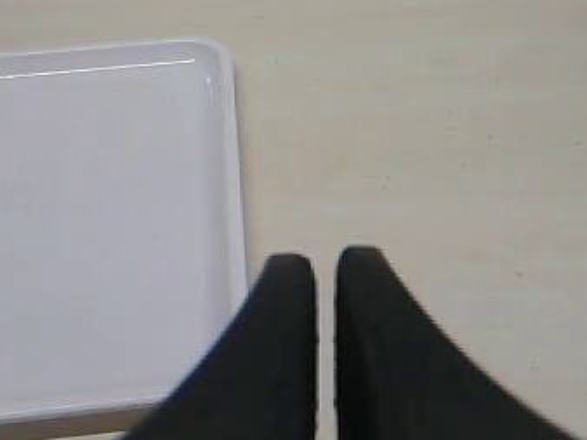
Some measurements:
> How much further from the lens than the spot at (51, 385) is the spot at (238, 192) in centimetres?
6.1cm.
> does the spot at (127, 195) exceed 20cm in distance from the camera
(Y/N)
Y.
> what depth is the spot at (221, 169) at
Give it in centimetres.
42.7cm.
> i need the depth for the spot at (230, 140)
Give it in centimetres.
43.4cm.
